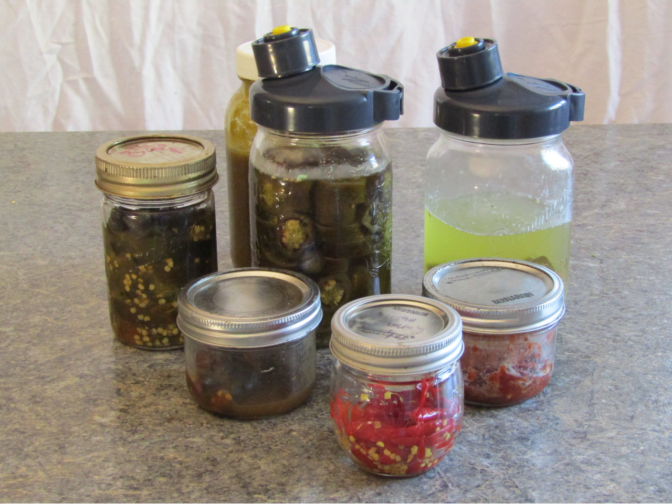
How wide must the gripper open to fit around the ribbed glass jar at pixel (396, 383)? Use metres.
0.07 metres
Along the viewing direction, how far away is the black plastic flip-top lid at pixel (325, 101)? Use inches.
29 inches
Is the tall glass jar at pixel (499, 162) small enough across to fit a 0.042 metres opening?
no
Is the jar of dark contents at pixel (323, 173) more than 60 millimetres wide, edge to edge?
yes
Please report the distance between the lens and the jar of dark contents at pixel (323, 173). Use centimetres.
76 centimetres
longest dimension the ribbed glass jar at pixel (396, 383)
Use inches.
4 inches
